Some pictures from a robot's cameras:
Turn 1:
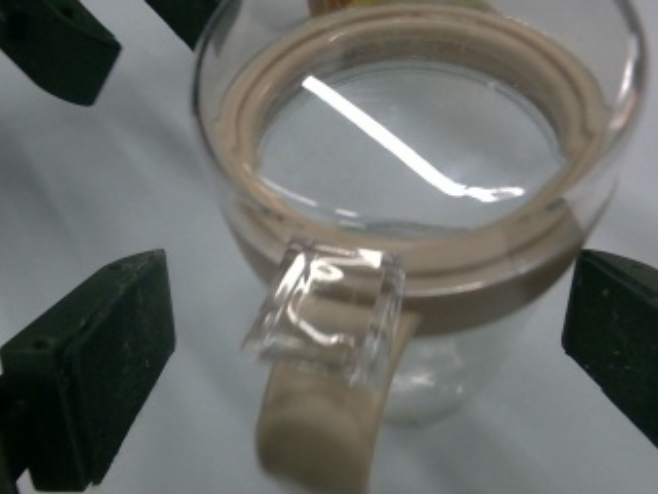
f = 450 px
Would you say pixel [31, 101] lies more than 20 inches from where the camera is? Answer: no
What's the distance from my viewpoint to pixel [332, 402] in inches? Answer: 2.6
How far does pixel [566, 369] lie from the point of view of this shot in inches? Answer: 5.8
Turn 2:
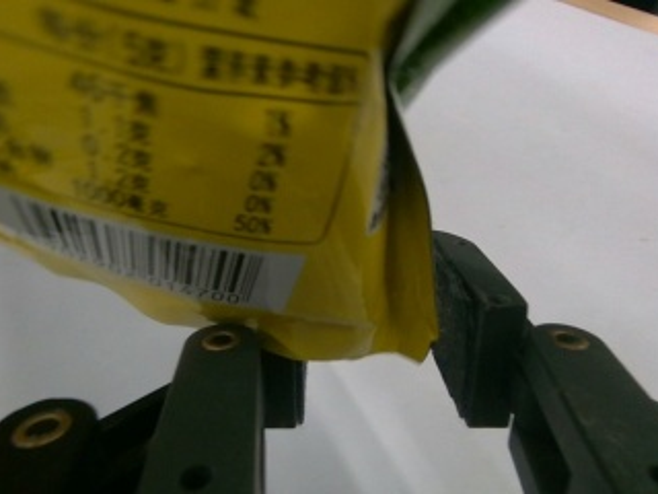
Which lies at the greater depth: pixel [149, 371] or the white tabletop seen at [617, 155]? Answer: white tabletop seen at [617, 155]
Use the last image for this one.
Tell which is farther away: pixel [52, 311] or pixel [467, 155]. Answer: pixel [467, 155]
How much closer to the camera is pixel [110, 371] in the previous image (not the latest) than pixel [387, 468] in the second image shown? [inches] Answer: 2.5
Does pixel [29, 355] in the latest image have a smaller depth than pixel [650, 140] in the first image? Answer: yes
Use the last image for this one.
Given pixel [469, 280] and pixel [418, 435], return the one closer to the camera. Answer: pixel [469, 280]
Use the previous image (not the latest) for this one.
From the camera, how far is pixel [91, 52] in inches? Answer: 4.2
